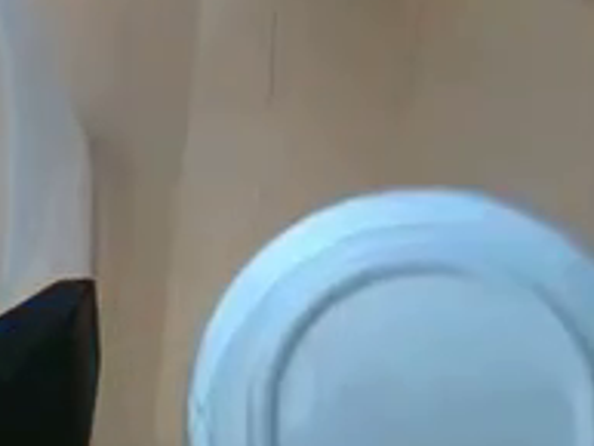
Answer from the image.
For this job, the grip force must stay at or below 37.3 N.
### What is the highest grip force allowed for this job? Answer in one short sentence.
The highest grip force allowed is 37.3 N.

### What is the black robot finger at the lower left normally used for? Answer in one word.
Gripping

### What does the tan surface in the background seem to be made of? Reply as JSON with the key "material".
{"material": "wood"}

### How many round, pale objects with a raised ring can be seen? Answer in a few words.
Just one

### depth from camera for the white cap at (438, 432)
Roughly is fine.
Around 9 centimeters

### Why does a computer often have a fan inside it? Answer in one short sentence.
The fan moves air to keep the parts from overheating.

